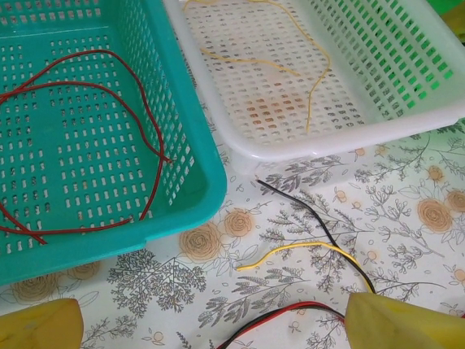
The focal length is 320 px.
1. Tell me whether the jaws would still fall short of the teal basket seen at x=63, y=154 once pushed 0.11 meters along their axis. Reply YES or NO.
YES
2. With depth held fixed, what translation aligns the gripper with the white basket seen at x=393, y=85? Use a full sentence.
The sideways and vertical offset from the gripper's axis to the white basket seen at x=393, y=85 is 0.21 meters right and 0.03 meters up.
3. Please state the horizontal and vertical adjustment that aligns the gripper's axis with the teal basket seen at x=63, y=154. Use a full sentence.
The sideways and vertical offset from the gripper's axis to the teal basket seen at x=63, y=154 is 0.15 meters left and 0.03 meters down.
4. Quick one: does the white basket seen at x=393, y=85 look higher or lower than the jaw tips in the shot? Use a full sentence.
In the shot, the white basket seen at x=393, y=85 appears higher than the jaw tips.
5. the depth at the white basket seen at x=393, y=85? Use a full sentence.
The distance between the lens and the white basket seen at x=393, y=85 is 0.35 meters.
